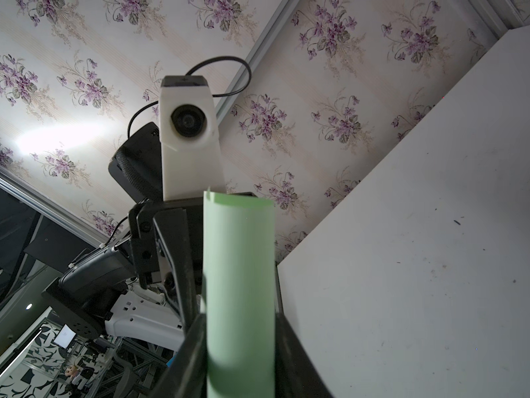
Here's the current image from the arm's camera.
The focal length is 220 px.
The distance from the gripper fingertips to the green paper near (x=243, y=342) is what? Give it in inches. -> 1.2 inches.
